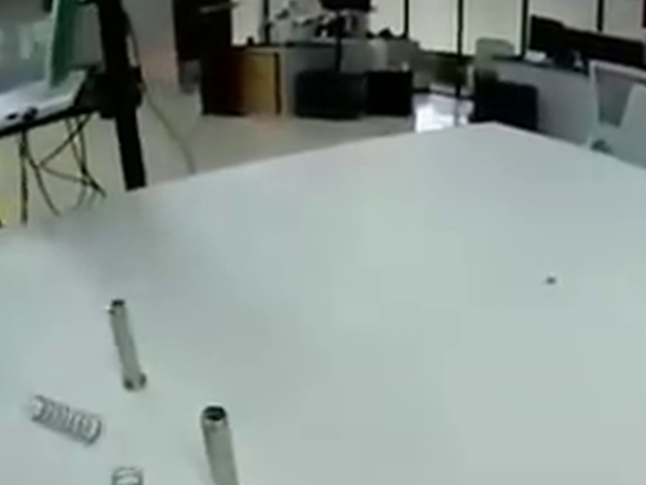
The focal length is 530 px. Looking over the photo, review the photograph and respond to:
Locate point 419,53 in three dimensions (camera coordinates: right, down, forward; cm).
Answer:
(108.4, -214.0, 557.5)

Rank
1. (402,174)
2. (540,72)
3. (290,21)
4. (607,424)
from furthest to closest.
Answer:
(290,21)
(540,72)
(402,174)
(607,424)

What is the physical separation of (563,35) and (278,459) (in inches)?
202.71

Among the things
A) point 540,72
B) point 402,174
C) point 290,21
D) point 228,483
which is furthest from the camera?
point 290,21

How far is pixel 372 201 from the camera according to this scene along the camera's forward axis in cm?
62.3

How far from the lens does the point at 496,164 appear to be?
2.678ft

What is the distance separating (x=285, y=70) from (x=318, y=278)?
4967 millimetres

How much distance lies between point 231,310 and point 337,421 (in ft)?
0.481

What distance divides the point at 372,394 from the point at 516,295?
180 millimetres

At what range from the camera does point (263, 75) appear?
16.895 feet

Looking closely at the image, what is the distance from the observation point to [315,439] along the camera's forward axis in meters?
0.264

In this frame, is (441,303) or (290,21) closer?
(441,303)

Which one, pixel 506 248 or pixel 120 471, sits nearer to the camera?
pixel 120 471

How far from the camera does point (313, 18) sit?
17.708 feet

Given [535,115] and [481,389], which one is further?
[535,115]

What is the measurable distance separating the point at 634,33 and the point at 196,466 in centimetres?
567.0

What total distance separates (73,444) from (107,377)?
64 mm

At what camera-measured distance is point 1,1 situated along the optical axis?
449.7 centimetres

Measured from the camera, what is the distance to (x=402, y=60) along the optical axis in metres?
5.403

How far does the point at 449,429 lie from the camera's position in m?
0.271

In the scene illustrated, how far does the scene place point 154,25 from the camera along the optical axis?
5.518 meters

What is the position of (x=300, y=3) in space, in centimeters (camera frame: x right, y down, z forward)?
(-21.6, -290.5, 590.6)

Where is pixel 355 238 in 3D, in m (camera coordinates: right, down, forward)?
(0.031, -0.004, 0.516)
